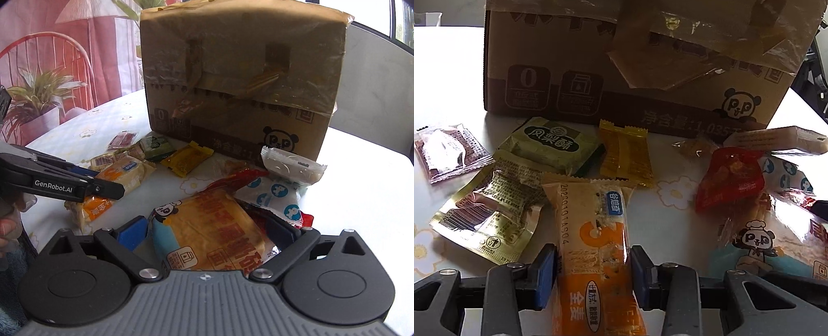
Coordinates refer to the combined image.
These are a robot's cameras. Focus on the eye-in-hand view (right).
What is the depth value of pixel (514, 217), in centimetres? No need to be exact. I'd estimate 18 centimetres.
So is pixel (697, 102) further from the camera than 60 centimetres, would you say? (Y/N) N.
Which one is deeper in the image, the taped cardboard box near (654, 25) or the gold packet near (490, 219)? That would be the taped cardboard box.
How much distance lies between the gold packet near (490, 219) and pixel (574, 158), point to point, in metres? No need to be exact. 0.07 metres or so.
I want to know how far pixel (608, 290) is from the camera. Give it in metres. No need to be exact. Around 0.13 metres.
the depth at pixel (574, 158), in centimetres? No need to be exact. About 21 centimetres from the camera.
